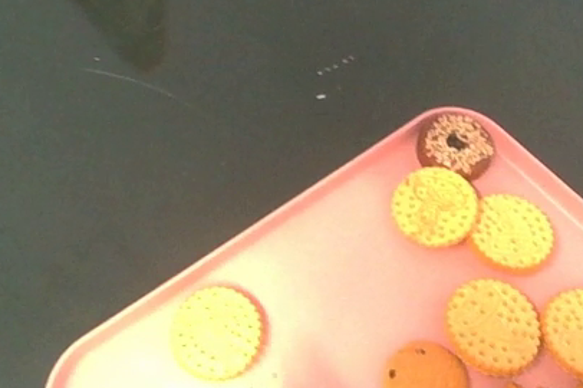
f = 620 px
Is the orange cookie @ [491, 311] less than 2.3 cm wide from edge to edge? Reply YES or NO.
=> NO.
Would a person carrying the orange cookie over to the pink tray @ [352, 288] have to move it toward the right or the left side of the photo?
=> Left.
